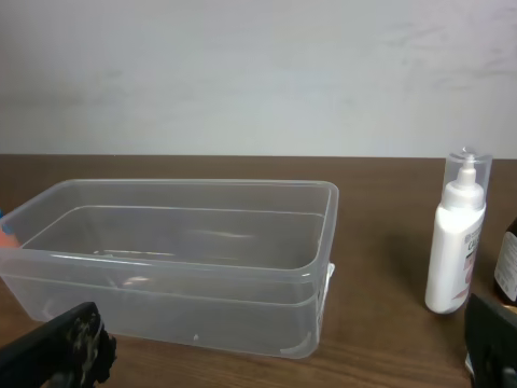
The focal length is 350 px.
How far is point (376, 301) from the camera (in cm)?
32.3
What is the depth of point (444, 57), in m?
0.514
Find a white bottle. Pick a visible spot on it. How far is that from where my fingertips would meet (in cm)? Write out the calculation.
Where the fingertips would meet: pixel (268, 321), depth ≈ 9.5 cm
White bottle: pixel (460, 211), depth ≈ 25.4 cm
Forward = object depth − fingertip depth = 25.4 − 9.5 = 15.9 cm
Right of the fingertips ≈ 14.0 cm
Down from the fingertips ≈ -2.1 cm
Distance = √(forward² + right² + down²) = √(15.9² + 14.0² + (-2.1)²) = 21.3 cm
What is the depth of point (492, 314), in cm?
7.8
